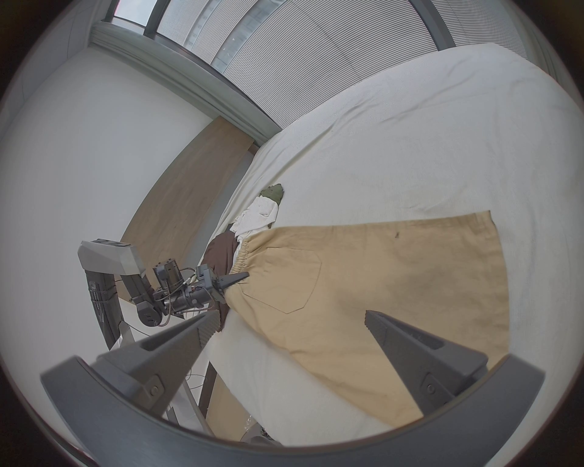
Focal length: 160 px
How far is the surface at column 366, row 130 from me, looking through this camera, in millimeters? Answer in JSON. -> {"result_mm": 379}
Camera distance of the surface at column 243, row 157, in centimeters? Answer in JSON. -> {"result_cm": 122.2}
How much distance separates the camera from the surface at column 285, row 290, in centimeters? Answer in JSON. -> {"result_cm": 28.1}
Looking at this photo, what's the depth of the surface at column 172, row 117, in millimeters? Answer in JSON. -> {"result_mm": 866}
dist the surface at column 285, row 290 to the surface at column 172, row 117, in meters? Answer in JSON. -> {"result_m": 1.490}
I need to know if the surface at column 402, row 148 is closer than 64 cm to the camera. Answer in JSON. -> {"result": true}
